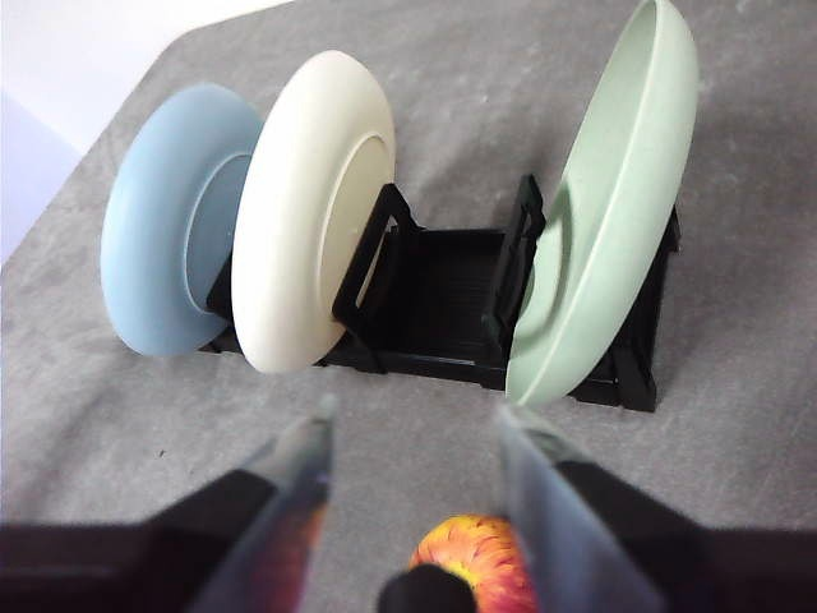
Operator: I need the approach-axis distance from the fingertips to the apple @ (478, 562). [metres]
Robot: 0.076 metres.
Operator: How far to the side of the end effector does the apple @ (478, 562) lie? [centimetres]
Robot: Right: 2.6 centimetres.
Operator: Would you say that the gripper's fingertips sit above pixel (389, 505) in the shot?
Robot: Yes.
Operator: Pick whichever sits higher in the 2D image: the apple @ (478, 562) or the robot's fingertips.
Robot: The robot's fingertips.
